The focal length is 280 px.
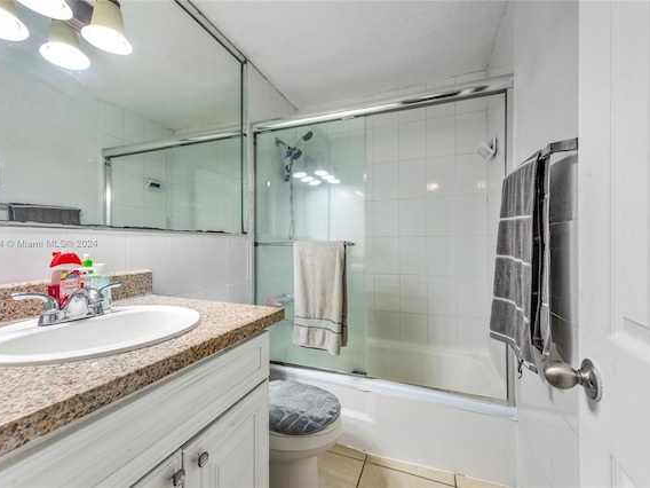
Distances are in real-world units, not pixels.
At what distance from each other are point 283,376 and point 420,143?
6.32 feet

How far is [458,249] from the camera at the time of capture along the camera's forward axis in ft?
7.00

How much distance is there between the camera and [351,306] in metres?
1.60

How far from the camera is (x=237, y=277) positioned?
5.54ft

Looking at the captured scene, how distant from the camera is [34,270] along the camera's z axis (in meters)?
0.79

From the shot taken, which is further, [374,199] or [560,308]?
[374,199]

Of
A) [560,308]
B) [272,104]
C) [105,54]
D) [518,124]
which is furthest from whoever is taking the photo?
[272,104]

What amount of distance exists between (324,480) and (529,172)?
146 centimetres

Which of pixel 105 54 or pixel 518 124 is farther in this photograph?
pixel 518 124

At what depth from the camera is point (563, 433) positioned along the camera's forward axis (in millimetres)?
821

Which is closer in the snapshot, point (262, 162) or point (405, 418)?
point (405, 418)

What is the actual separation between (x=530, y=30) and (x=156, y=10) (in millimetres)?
1538

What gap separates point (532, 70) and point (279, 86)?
65.4 inches

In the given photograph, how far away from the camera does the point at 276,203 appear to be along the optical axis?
182cm

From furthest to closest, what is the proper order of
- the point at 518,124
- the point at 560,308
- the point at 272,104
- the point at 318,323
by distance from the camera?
the point at 272,104, the point at 318,323, the point at 518,124, the point at 560,308

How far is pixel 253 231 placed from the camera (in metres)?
1.82

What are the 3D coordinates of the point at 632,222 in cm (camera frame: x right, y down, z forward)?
(39, -3, 37)

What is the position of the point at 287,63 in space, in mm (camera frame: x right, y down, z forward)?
(-252, -1198, 1875)

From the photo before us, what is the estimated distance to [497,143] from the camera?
1680mm

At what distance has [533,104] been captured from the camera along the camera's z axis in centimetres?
104

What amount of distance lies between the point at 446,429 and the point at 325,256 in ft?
3.25

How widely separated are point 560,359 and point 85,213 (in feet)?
4.95

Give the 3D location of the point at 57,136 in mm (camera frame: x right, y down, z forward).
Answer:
(-838, -335, 860)
